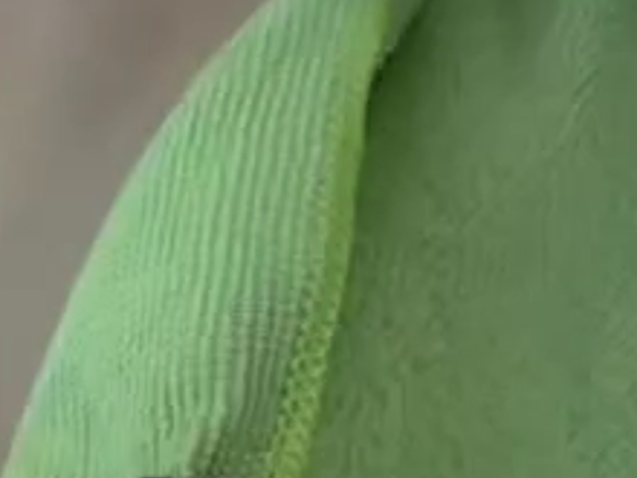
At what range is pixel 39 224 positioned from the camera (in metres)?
0.171

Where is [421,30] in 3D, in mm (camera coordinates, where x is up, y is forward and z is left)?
(38, 190, -18)

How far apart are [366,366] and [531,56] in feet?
0.225

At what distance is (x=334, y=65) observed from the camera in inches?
5.47

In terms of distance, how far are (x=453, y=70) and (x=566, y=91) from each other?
0.069 feet

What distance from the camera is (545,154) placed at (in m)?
0.187

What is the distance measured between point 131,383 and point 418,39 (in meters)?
0.101

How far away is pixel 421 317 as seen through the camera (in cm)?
17.2

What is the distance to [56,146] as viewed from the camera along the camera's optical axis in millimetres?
177

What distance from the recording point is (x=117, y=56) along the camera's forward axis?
0.185 metres

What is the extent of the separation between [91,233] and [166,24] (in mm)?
46

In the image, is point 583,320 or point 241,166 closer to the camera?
point 241,166

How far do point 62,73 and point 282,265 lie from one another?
0.085 metres

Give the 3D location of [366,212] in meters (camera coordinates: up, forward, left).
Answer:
(0.004, 0.175, -0.008)

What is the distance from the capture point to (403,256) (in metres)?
0.175

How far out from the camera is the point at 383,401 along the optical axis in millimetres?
165

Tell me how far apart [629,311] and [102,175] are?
0.098m

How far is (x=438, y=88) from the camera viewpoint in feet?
0.614

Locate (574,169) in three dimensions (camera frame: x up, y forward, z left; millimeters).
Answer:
(12, 188, -45)
